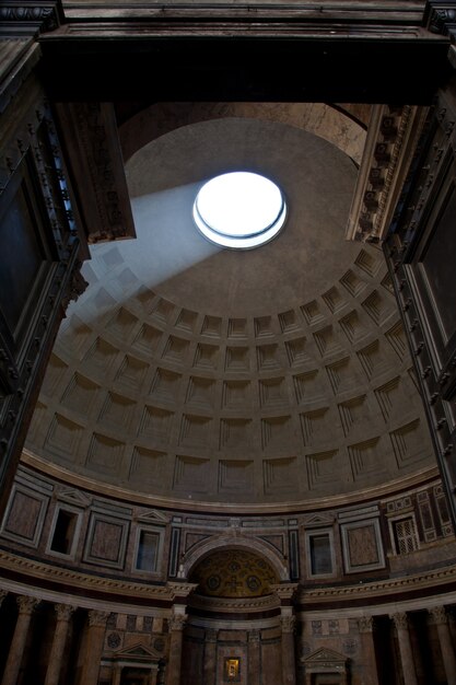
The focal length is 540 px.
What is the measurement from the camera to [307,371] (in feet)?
70.2

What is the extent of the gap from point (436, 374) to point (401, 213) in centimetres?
283

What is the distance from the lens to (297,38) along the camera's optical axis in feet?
21.4

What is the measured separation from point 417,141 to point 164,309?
14.6 metres

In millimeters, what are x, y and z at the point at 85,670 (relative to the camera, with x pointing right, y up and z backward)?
(-4283, -9868, -16156)

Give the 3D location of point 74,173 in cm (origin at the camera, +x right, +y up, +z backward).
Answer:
(-235, 259, -823)

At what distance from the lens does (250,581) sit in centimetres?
2011

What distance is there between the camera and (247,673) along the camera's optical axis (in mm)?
18406

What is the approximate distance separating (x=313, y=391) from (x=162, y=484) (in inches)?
275

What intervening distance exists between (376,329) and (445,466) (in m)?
13.8

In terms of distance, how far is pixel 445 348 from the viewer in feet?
22.1

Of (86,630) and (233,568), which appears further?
(233,568)

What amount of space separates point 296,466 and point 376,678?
745cm

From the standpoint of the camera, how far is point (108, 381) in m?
20.5

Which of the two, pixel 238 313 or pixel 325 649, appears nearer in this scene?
pixel 325 649

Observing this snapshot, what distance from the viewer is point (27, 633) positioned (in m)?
15.6

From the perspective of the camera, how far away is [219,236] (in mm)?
21109

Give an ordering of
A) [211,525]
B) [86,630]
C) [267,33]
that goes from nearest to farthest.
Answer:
1. [267,33]
2. [86,630]
3. [211,525]

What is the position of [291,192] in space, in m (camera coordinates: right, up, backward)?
(2.23, 5.28, -18.84)

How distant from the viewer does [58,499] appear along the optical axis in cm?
1812

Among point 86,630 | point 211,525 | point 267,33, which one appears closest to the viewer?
point 267,33

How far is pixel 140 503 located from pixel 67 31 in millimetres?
16579

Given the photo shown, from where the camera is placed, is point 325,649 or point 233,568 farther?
point 233,568
